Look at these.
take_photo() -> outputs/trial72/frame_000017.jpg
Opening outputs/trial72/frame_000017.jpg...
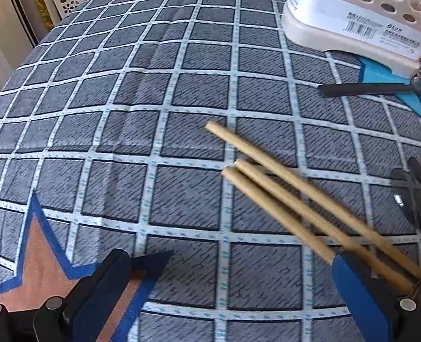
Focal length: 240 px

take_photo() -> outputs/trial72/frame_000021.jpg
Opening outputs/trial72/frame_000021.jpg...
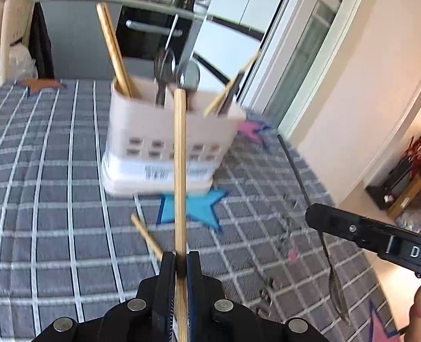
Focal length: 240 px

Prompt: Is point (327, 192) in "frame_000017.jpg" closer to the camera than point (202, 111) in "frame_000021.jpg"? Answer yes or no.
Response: yes

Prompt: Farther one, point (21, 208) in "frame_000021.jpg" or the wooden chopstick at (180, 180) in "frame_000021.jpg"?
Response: point (21, 208) in "frame_000021.jpg"

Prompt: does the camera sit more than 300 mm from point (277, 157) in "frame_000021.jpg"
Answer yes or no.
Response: yes

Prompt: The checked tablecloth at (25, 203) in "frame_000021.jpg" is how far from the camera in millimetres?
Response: 214

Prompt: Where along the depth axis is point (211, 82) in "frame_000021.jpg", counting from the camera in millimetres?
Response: 1240

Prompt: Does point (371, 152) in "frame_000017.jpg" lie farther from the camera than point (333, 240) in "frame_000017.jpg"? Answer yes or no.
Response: yes

